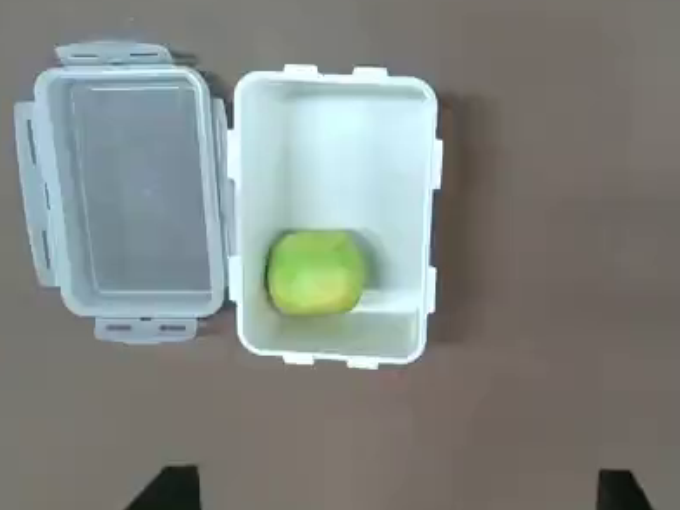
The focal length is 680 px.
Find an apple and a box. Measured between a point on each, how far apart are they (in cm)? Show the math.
Apple: pixel (314, 271), depth ≈ 53.8 cm
Box: pixel (337, 129), depth ≈ 59.1 cm
Difference across the image ≈ 12.4 cm
Depth difference = 59.1 − 53.8 = 5.3 cm
Distance = √(difference across the image² + depth difference²) = √(12.4² + 5.3²) = 13.5 cm
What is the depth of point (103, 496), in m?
0.682
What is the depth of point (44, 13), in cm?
58.4
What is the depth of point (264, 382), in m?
0.649
